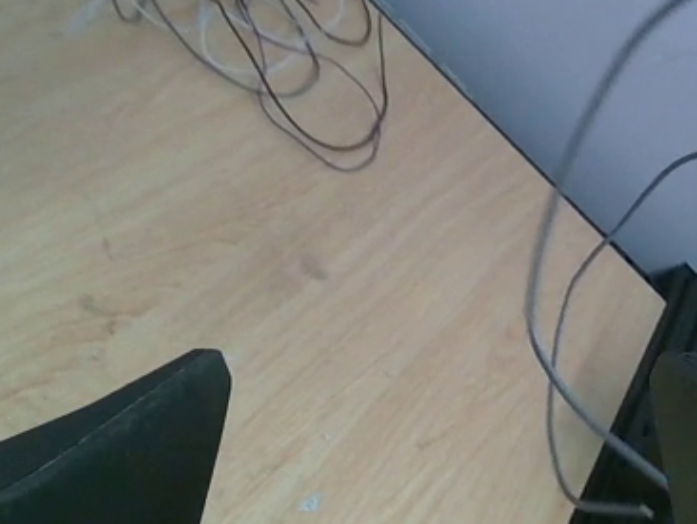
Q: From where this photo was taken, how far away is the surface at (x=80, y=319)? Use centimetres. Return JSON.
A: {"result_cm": 46.9}
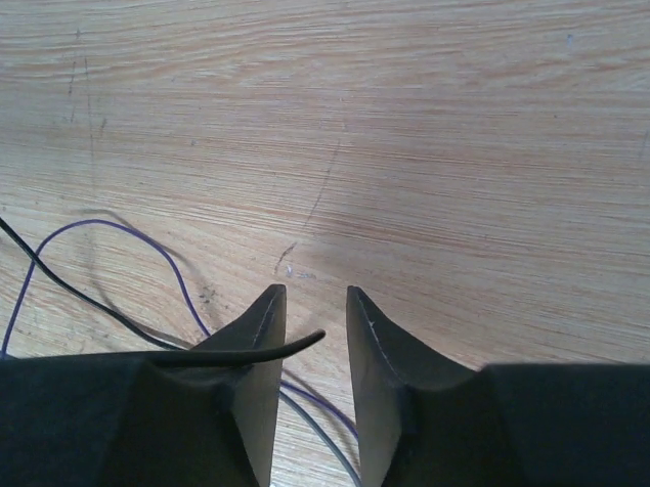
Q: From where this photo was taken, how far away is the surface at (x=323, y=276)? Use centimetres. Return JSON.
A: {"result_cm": 17.0}
